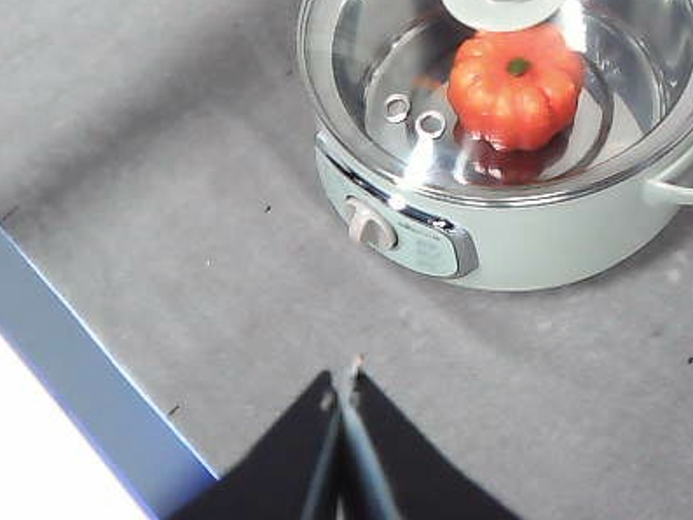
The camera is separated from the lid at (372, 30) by 20.7 inches.
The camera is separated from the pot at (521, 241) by 16.8 inches.
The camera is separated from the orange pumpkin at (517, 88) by 18.3 inches.
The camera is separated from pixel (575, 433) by 18.8 inches.
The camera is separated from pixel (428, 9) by 21.4 inches.
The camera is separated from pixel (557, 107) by 18.5 inches.
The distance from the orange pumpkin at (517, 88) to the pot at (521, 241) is 3.9 inches.
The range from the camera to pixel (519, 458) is 18.8 inches.
